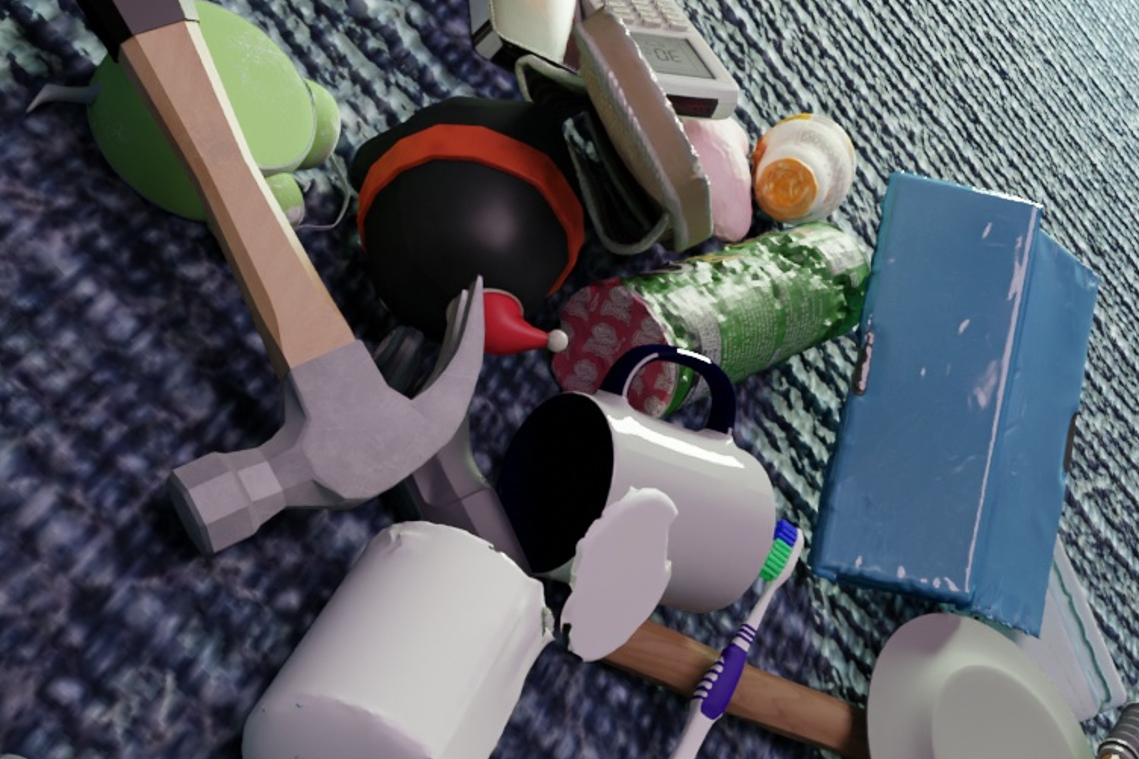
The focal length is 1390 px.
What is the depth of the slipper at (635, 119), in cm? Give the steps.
Edges: (583, 0), (711, 236)
Physical size parallel to the image plane ≈ 12.9 cm
Apparent size = √((711 − 583)² + (236 − 0)²) = 268 px
Distance = focal length × physical size / apparent size = 1390 × 12.9 / 268 = 66.9 cm
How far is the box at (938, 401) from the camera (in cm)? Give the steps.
Edges: (1008, 198), (923, 599)
Physical size parallel to the image plane ≈ 22.7 cm
Apparent size = √((1008 − 923)² + (599 − 198)²) = 410 px
Distance = focal length × physical size / apparent size = 1390 × 22.7 / 410 = 77.0 cm
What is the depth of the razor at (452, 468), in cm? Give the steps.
Edges: (411, 327), (493, 548)
Physical size parallel to the image plane ≈ 9.6 cm
Apparent size = √((493 − 411)² + (548 − 327)²) = 236 px
Distance = focal length × physical size / apparent size = 1390 × 9.6 / 236 = 56.5 cm
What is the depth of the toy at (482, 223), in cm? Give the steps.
Edges: (490, 100), (490, 354)
Physical size parallel to the image plane ≈ 10.8 cm
Apparent size = 354 − 100 = 254 px
Distance = focal length × physical size / apparent size = 1390 × 10.8 / 254 = 59.1 cm
